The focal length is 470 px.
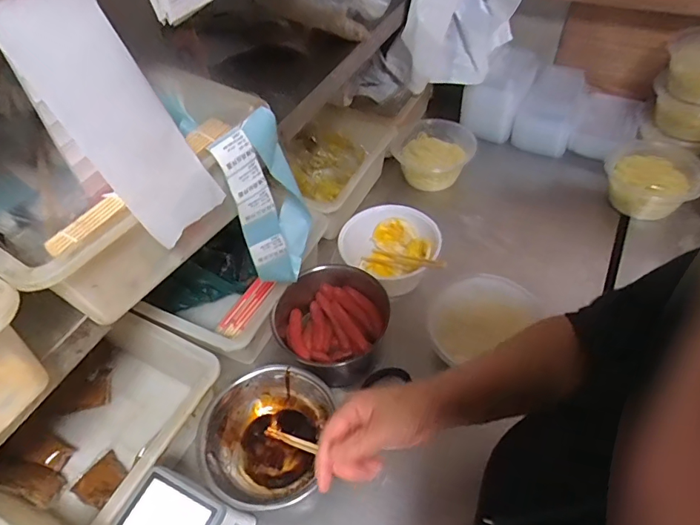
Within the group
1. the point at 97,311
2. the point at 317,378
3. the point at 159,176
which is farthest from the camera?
the point at 317,378

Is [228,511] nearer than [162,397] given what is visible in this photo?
Yes

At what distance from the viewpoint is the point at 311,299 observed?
80.1 cm

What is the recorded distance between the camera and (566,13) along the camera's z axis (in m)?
0.973

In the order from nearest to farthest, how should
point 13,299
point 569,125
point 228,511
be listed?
point 13,299 < point 228,511 < point 569,125

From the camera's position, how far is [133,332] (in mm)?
692

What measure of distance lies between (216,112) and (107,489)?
493mm

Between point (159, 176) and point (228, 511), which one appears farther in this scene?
point (228, 511)

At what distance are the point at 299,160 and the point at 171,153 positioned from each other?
0.598m

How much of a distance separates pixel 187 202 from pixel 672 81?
913 millimetres

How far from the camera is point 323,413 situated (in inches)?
26.40

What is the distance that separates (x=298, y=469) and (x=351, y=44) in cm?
65.7

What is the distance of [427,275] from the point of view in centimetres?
73.3

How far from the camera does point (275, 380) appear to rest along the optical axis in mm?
682

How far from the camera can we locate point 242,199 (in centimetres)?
46.7

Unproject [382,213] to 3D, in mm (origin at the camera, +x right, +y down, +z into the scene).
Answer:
(58, -86, 835)

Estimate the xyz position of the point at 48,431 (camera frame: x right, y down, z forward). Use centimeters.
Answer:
(-43.4, 24.3, 68.1)

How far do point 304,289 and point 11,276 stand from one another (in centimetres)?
48.2

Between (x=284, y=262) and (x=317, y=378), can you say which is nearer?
(x=284, y=262)

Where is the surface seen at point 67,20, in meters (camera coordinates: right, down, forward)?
(-0.194, -0.167, 0.325)

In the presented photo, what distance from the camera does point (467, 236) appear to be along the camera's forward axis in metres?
0.895

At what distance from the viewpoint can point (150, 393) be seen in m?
0.728

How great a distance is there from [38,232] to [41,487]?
362mm
